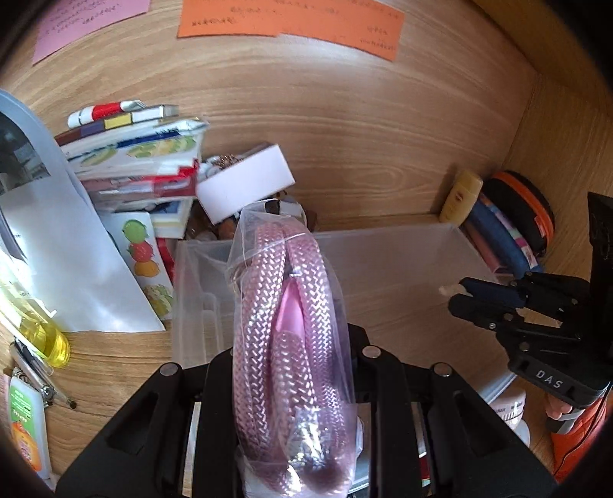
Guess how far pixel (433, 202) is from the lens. 351 millimetres
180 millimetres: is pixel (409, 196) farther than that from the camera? yes
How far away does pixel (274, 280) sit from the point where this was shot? 70 millimetres
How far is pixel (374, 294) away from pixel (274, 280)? 181 millimetres
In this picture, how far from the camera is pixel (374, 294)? 229 millimetres
